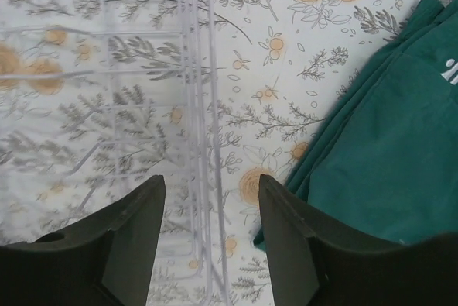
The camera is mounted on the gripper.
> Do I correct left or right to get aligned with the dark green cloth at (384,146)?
right
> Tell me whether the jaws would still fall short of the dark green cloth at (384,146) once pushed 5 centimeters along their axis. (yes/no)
Yes.
